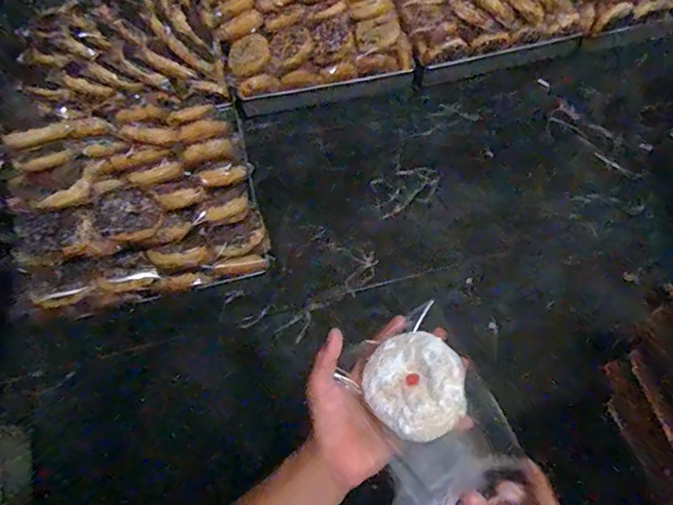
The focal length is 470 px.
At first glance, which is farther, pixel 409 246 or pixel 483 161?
pixel 483 161

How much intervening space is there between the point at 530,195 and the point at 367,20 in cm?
52.1

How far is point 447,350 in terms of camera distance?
15.67 inches

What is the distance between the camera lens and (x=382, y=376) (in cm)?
40.7

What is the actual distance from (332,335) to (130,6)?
1147mm

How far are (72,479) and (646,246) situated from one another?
1097 mm

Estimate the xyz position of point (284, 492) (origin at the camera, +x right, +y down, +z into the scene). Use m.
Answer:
(-0.042, 0.200, 0.398)

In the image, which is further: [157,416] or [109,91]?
[109,91]

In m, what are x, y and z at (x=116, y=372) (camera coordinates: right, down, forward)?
(-0.390, 0.213, 0.867)

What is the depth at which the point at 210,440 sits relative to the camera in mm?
875

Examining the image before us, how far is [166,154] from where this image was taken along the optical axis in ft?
2.838

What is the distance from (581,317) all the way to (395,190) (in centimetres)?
42.8

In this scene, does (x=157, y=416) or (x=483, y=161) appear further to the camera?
(x=483, y=161)

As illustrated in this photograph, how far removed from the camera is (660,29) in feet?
3.522

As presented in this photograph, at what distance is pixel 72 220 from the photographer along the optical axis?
775mm

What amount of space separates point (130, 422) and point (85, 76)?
2.255ft

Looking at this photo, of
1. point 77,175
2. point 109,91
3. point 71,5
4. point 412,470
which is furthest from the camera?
point 71,5

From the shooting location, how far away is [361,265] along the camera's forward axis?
91.7cm

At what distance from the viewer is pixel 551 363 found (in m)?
0.783

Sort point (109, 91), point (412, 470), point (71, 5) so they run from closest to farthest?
point (412, 470), point (109, 91), point (71, 5)

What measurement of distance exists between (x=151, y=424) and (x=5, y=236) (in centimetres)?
39.7

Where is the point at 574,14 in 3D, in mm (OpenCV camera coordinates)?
(550, -549, 1060)

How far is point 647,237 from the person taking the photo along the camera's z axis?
88.6cm
